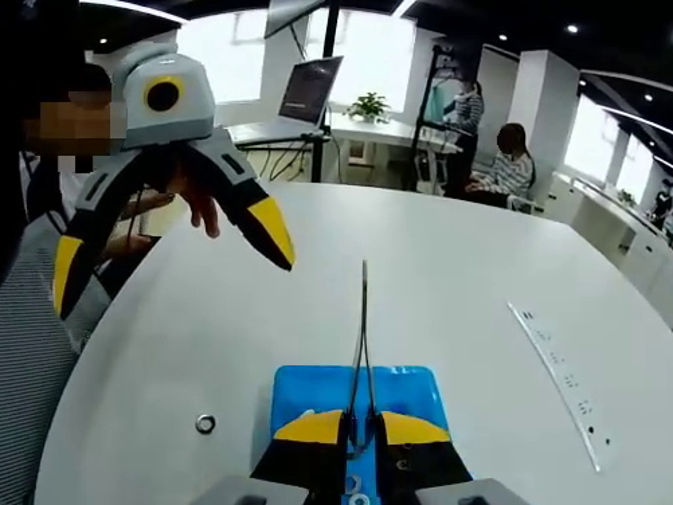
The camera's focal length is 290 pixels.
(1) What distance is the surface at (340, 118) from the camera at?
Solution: Approximately 2.832 metres
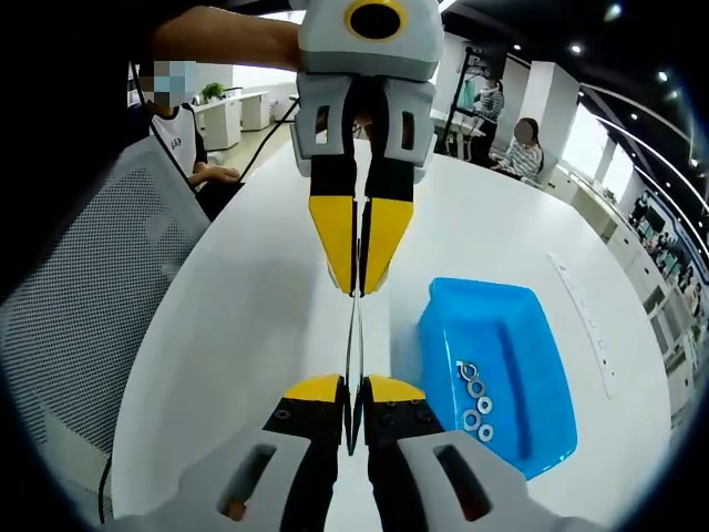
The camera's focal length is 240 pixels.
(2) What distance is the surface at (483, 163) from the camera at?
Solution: Approximately 1.785 metres
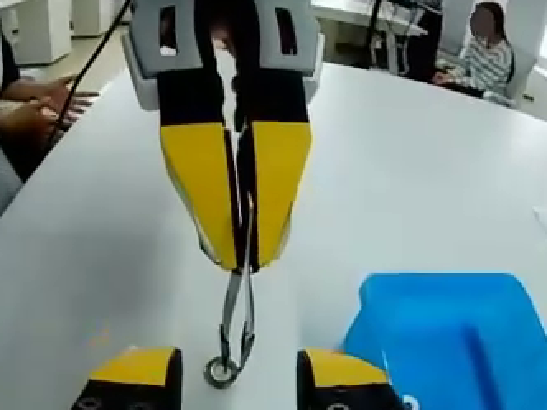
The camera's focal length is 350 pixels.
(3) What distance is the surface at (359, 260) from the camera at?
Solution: Approximately 0.257 metres
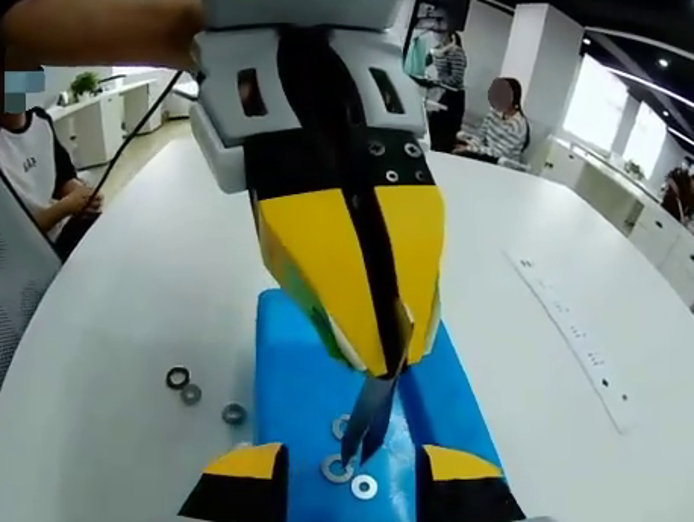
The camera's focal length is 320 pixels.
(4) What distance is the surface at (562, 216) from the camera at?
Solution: Approximately 0.617 metres
